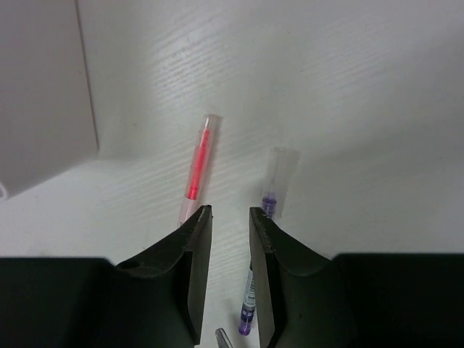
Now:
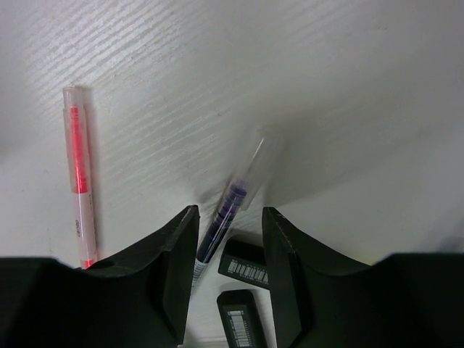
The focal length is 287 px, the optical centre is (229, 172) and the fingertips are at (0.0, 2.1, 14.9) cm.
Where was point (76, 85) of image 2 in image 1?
[213, 113]
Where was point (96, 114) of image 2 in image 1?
[220, 138]
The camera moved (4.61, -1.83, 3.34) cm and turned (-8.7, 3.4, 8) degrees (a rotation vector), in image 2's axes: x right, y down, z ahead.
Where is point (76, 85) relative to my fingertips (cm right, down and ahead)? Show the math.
Match in image 1: (213, 113)
Lens distortion: small
With the camera's turn undone = (213, 113) rotated by (8.7, -3.4, -8) degrees = (183, 70)
Shift in x = 183 − 76 = 107 px
Pixels from centre = 183 − 229 = -46 px
Depth = (focal length × move right − pixels from centre × move ahead) ÷ shift = (287 × 4.61 − (-46) × 3.34) ÷ 107 = (1323.07 − (-153.64)) ÷ 107 = 1476.71 ÷ 107 = 13.8 cm
Right of the camera = (x − centre x) × depth ÷ focal length = (76 − 229) × 13.8 ÷ 287 = -7.4 cm
Down from the camera = (y − centre y) × depth ÷ focal length = (85 − 172) × 13.8 ÷ 287 = -4.2 cm
From the fingertips = (right, down, depth) − fingertips = (-7.4, -4.2, 13.8) − (0.0, 2.1, 14.9) = (-7.4, -6.3, -1.1) cm
Would closing now pinch that exact spot? no
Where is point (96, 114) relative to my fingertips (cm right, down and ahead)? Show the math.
Match in image 1: (220, 138)
Lens distortion: small
With the camera's turn undone = (220, 138) rotated by (8.7, -3.4, -8) degrees = (194, 95)
Shift in x = 194 − 96 = 98 px
Pixels from centre = 194 − 229 = -35 px
Depth = (focal length × move right − pixels from centre × move ahead) ÷ shift = (287 × 4.61 − (-35) × 3.34) ÷ 98 = (1323.07 − (-116.9)) ÷ 98 = 1439.97 ÷ 98 = 14.7 cm
Right of the camera = (x − centre x) × depth ÷ focal length = (96 − 229) × 14.7 ÷ 287 = -6.8 cm
Down from the camera = (y − centre y) × depth ÷ focal length = (114 − 172) × 14.7 ÷ 287 = -3.0 cm
From the fingertips = (right, down, depth) − fingertips = (-6.8, -3.0, 14.7) − (0.0, 2.1, 14.9) = (-6.8, -5.1, -0.2) cm
Would closing now pinch that exact spot? no
